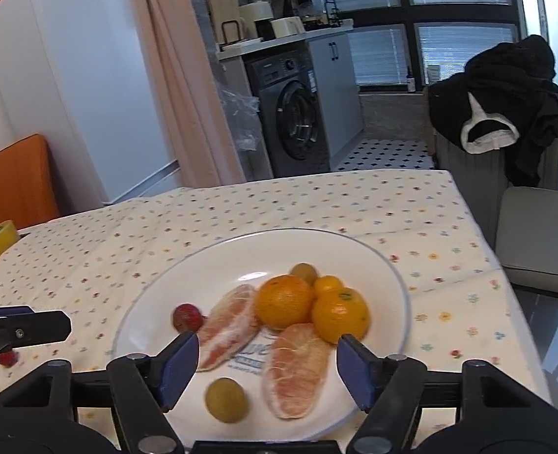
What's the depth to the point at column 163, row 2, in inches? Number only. 41.9
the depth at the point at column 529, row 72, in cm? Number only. 80.6
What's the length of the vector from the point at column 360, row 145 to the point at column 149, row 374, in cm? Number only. 271.3
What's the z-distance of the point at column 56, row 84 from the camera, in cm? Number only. 88.0
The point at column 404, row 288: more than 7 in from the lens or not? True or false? True.
